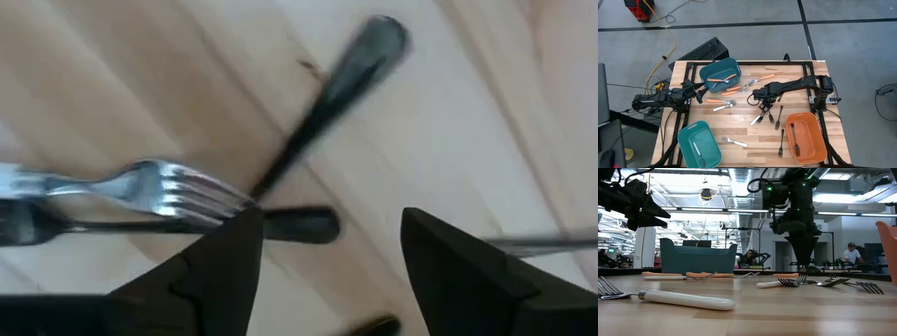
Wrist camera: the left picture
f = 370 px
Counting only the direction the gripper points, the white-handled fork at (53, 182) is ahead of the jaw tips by 3.2 cm.
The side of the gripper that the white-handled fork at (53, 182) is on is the left.
